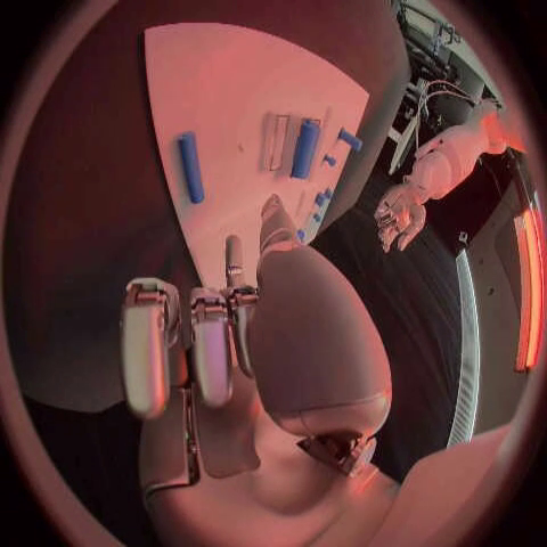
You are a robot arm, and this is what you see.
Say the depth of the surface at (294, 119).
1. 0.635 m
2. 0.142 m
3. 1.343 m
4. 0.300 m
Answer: 2
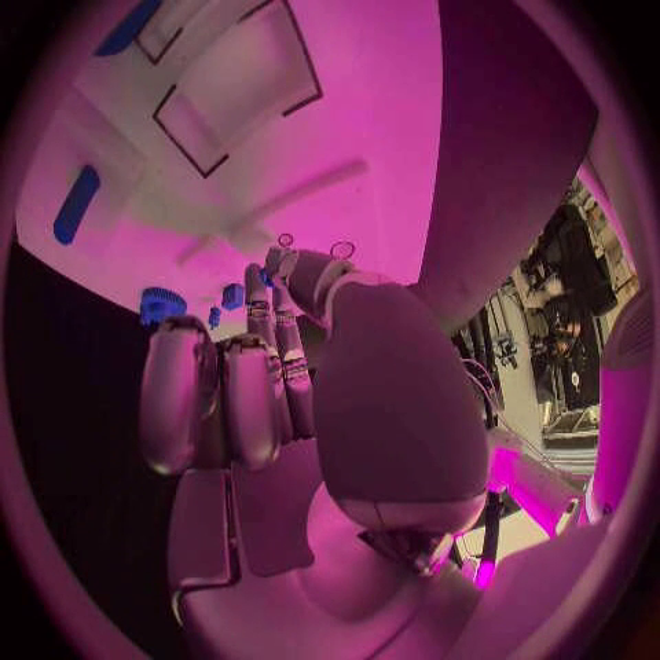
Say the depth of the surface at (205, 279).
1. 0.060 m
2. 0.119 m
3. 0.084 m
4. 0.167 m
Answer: 4
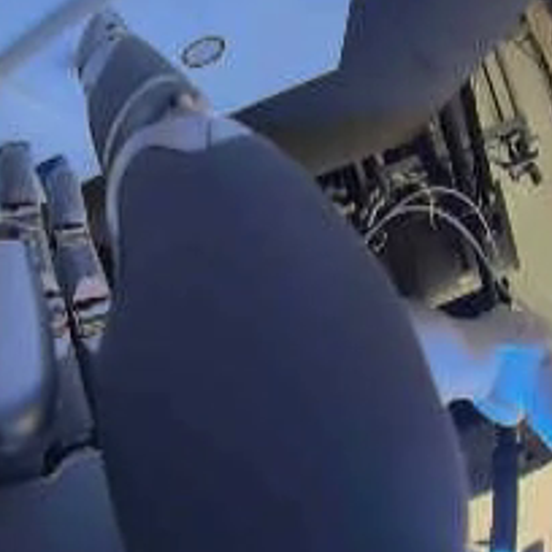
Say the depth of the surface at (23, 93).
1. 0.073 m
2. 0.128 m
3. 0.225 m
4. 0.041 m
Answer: 2
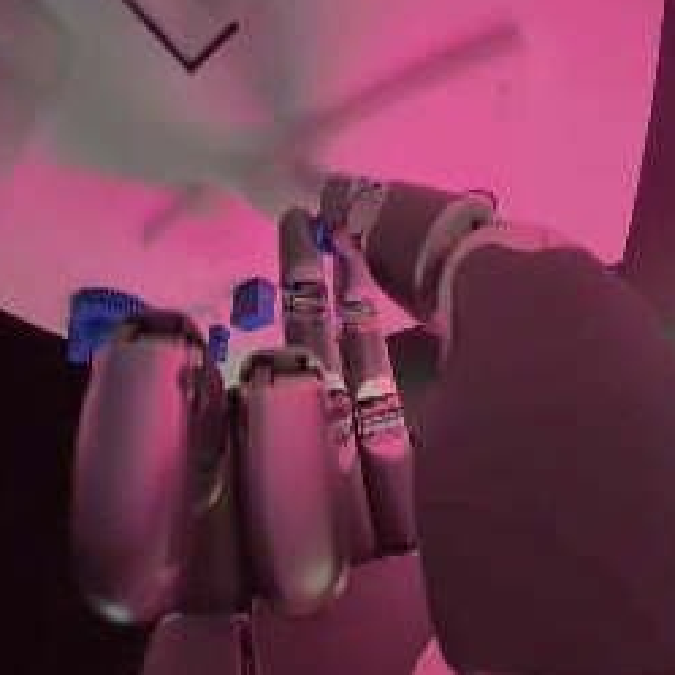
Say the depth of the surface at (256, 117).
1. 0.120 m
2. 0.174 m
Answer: 1
